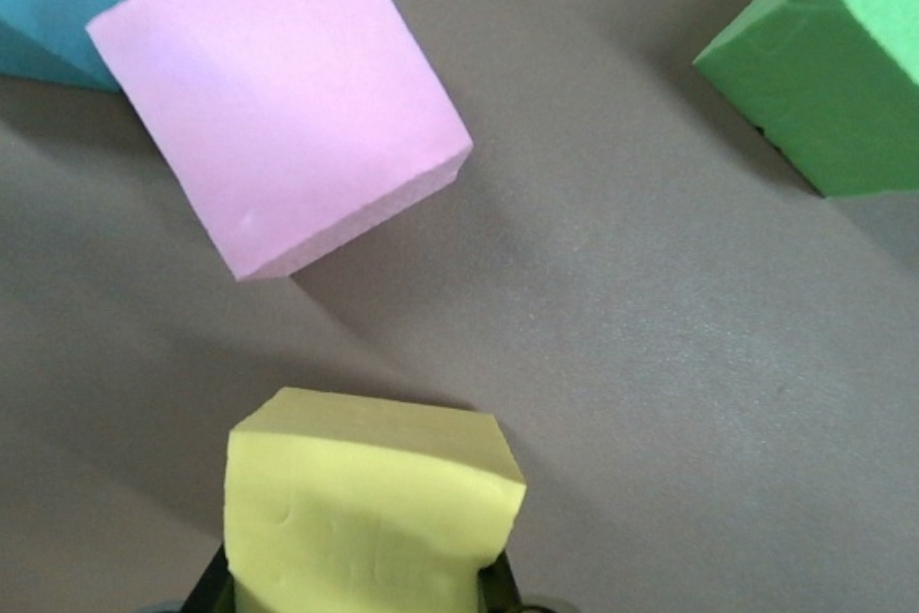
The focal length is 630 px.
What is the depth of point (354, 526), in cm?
13.1
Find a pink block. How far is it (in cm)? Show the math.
Pixel: (279, 120)
Opposite edges: (167, 162), (404, 21)
Size in pixels = √((404 - 167)² + (162 - 21)²) = 276 px
True size ≈ 5.8 cm
Depth = focal length · true size / size in pixels = 630 · 5.8 / 276 = 13.2 cm
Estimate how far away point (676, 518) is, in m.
0.201
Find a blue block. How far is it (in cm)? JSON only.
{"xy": [4, 7], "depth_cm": 13.6}
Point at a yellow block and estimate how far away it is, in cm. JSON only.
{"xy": [370, 568], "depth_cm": 13.1}
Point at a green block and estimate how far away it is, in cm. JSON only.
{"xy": [837, 80], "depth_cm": 14.8}
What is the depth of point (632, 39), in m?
0.187
